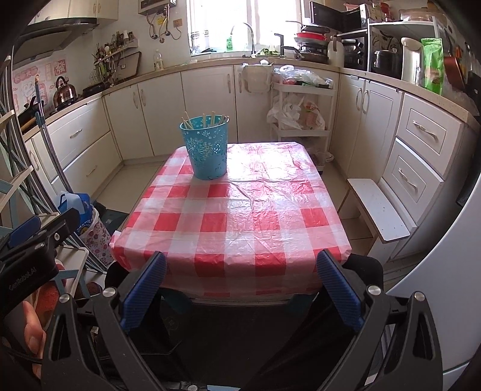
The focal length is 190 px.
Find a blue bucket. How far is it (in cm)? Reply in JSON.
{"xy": [206, 147], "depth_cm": 44.9}
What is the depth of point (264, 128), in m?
1.282
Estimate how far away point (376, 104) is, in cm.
65.1
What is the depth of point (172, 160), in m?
0.621
